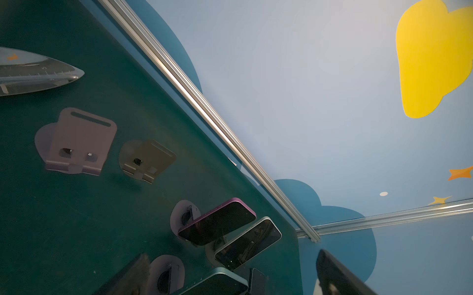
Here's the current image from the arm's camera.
**Relative to the claw's center line in the wrist camera, how far up or down is the teal phone at (222, 283)? Answer in metres. Return JSON. Count up as positive.**
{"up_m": -0.138}

**What's the along-axis gap between the gripper tips and the teal phone at (222, 283)? Answer in metres. Return JSON.**
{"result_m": 0.067}

**How far is the purple phone at (225, 218) beyond where the jaws currently end, along the gripper axis? Answer in metres. Return JSON.**
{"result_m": 0.162}

**Looking down from my wrist, is the purple phone at (225, 218) off to my left? Return JSON.**
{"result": true}

**State whether the teal phone at (222, 283) appears left or right of the gripper. Return JSON.**
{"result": "left"}

